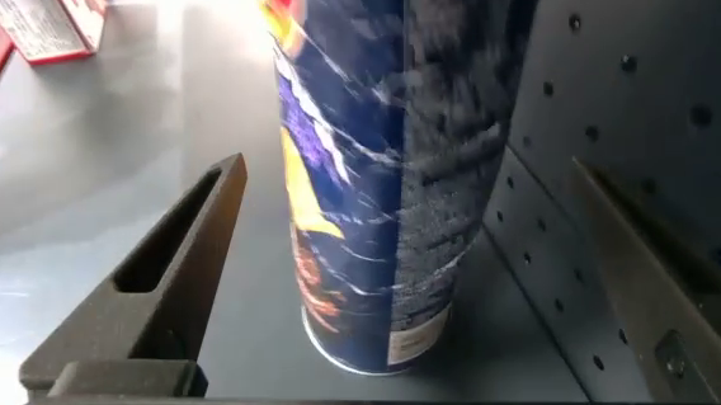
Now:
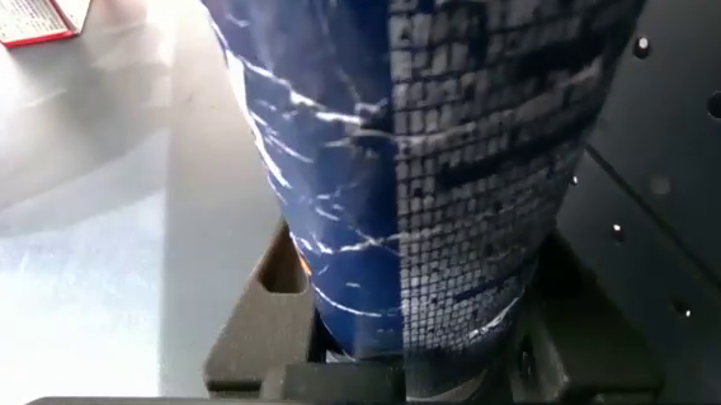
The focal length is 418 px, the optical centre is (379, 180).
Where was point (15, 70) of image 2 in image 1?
[38, 86]
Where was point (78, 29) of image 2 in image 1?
[94, 48]
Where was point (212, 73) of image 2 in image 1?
[218, 93]
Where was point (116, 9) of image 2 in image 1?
[128, 28]
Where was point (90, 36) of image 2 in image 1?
[105, 54]
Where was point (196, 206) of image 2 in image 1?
hidden
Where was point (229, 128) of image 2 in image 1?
[234, 145]
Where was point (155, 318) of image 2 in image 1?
hidden
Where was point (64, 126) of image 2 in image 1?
[85, 139]
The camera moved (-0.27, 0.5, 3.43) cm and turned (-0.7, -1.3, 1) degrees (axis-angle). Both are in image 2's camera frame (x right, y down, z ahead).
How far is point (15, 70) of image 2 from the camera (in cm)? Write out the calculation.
In image 1: (38, 86)
Lens distortion: small
Corrected for the turn = (38, 86) rotated by (0.7, 1.3, -1) degrees = (51, 88)
Shift in x = 51 - 15 = 36 px
Pixels from centre = 51 - 379 = -328 px
Depth = (focal length * move right - pixels from centre * move ahead) / shift = (418 * (-0.27) - (-328) * 3.43) / 36 = (-112.86 - (-1125.04)) / 36 = 1012.18 / 36 = 28.1 cm
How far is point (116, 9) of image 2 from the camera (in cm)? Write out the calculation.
In image 1: (128, 28)
Lens distortion: small
Corrected for the turn = (128, 28) rotated by (0.7, 1.3, -1) degrees = (137, 29)
Shift in x = 137 - 116 = 21 px
Pixels from centre = 137 - 379 = -242 px
Depth = (focal length * move right - pixels from centre * move ahead) / shift = (418 * (-0.27) - (-242) * 3.43) / 21 = (-112.86 - (-830.06)) / 21 = 717.2 / 21 = 34.2 cm
